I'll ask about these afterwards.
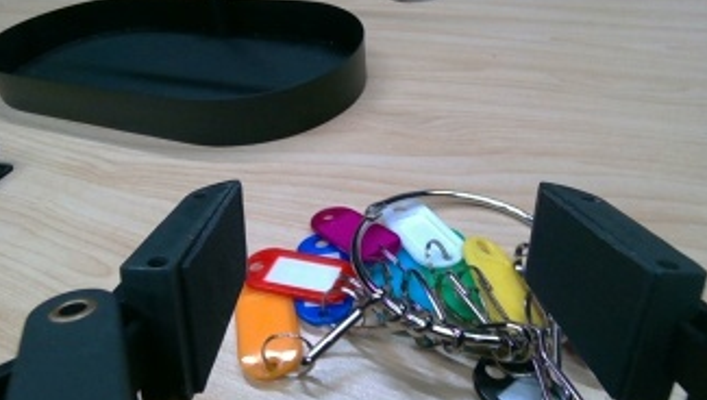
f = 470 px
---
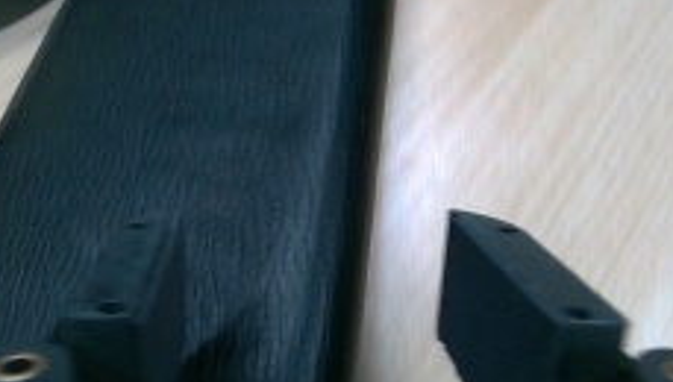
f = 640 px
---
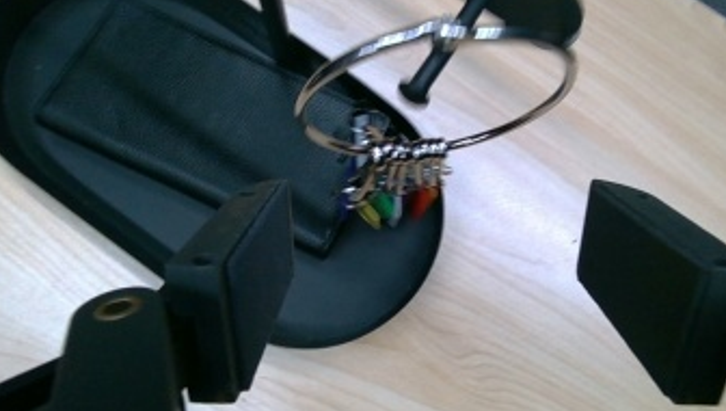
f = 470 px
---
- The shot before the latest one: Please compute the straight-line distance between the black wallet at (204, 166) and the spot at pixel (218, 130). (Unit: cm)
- 1.4 cm
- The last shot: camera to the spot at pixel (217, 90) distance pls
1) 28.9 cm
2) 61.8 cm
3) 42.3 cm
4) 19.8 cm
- 1) 28.9 cm
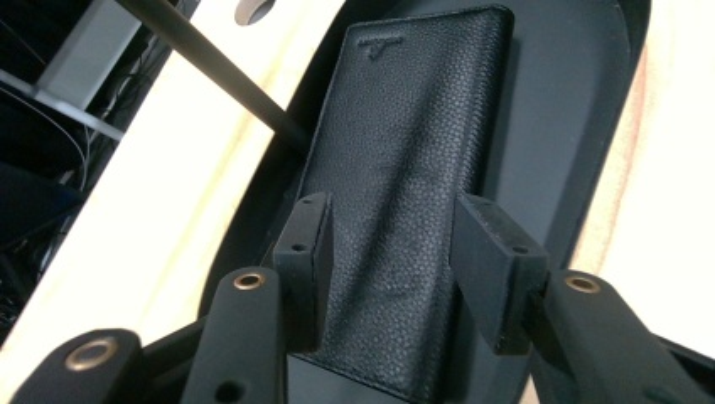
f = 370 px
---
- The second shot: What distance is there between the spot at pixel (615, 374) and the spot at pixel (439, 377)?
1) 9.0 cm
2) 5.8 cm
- 2) 5.8 cm
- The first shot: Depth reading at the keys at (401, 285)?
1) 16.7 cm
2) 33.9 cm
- 1) 16.7 cm
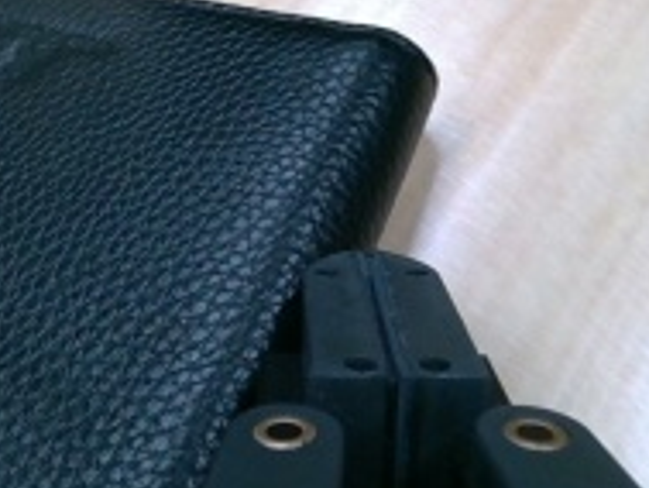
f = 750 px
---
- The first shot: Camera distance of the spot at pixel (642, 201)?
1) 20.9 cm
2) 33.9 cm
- 1) 20.9 cm
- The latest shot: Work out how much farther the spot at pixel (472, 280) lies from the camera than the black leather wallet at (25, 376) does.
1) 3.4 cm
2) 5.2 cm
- 1) 3.4 cm
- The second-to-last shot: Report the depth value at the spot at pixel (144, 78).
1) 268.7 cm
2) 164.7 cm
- 2) 164.7 cm
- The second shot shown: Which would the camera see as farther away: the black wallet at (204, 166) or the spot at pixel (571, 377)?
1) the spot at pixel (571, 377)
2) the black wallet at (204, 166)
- 2) the black wallet at (204, 166)
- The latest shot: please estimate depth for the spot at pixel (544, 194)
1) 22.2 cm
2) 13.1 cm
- 2) 13.1 cm
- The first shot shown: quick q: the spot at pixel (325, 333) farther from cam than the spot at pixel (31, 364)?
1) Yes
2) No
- 1) Yes
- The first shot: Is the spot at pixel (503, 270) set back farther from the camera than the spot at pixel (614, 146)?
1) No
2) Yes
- 1) No
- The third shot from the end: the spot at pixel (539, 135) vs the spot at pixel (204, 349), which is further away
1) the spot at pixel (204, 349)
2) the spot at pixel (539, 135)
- 2) the spot at pixel (539, 135)
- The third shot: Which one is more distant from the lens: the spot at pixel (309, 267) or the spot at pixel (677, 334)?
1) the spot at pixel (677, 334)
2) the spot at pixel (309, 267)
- 2) the spot at pixel (309, 267)
